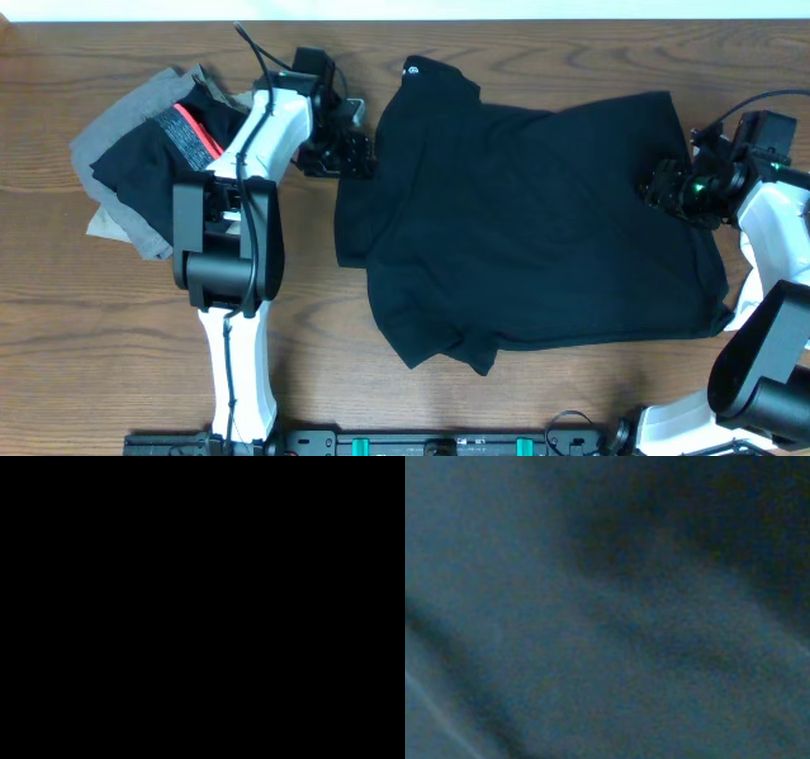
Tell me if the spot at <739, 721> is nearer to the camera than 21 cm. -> yes
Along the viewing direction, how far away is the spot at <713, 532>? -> 16 cm
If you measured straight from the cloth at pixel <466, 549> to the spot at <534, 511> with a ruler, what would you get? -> 3 cm
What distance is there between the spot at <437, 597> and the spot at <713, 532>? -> 11 cm
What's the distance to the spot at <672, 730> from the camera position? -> 17 cm
